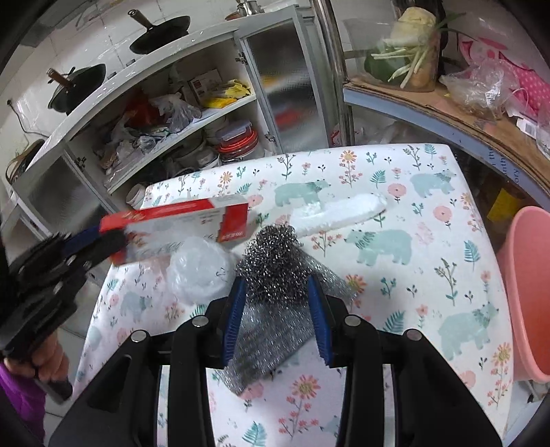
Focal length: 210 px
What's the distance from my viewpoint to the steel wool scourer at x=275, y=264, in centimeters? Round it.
Looks like 16 centimeters.
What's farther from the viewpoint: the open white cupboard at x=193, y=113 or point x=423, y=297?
The open white cupboard at x=193, y=113 is more distant.
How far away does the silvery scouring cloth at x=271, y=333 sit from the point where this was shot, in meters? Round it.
Maybe 0.15 meters.
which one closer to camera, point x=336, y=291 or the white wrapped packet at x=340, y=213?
Point x=336, y=291, it seems.
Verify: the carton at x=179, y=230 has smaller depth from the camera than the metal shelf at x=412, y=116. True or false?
true
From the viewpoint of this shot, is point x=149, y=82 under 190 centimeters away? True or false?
true
